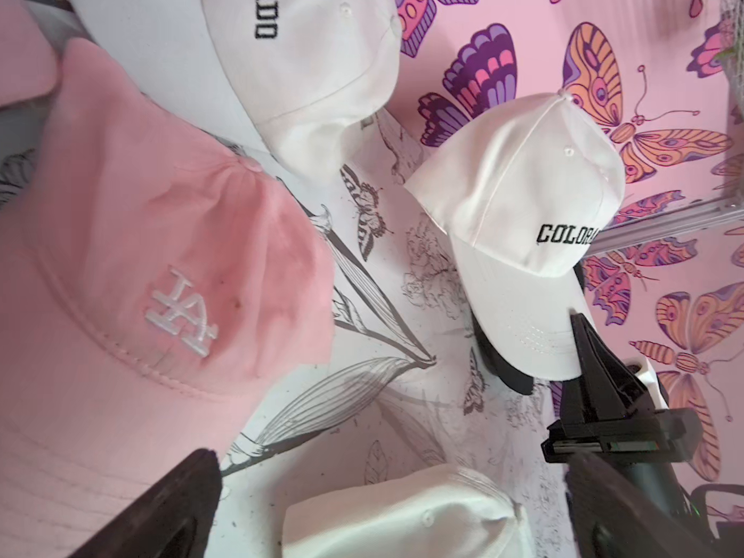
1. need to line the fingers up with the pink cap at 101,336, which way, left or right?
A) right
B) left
B) left
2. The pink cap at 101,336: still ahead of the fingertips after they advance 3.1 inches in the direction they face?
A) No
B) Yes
A) No
